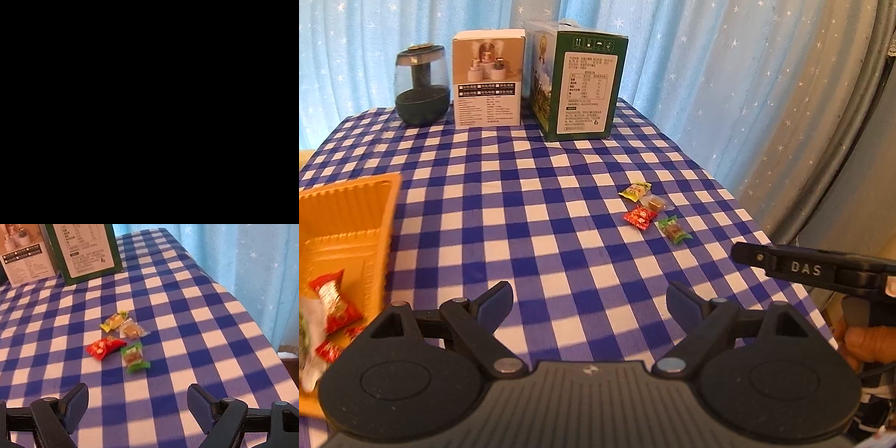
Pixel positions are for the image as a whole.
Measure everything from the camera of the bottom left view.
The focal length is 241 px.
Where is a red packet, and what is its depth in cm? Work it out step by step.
Position in the image: (105, 348)
Edge pixels: (90, 355), (118, 339)
Apparent span = √((118 − 90)² + (355 − 339)²) = 32 px
Physical span ≈ 4.4 cm
Depth = focal length × physical span / apparent span = 241 × 4.4 / 32 = 33.1 cm
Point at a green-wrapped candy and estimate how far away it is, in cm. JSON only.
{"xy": [135, 357], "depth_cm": 29.9}
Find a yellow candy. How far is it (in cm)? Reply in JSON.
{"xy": [115, 320], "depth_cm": 35.8}
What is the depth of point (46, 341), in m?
0.371
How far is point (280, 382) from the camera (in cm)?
23.9
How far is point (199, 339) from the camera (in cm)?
31.7
